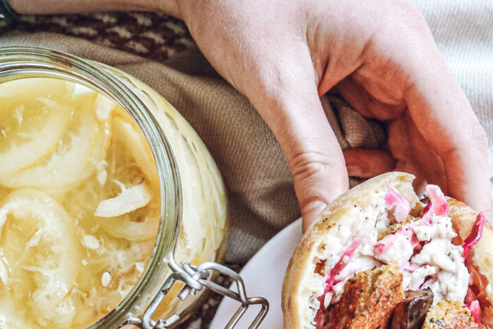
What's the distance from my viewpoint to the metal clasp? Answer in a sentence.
The z-distance from the camera to the metal clasp is 38.9 cm.
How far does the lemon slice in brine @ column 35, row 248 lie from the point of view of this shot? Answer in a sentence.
The range from the camera to the lemon slice in brine @ column 35, row 248 is 39.6 cm.
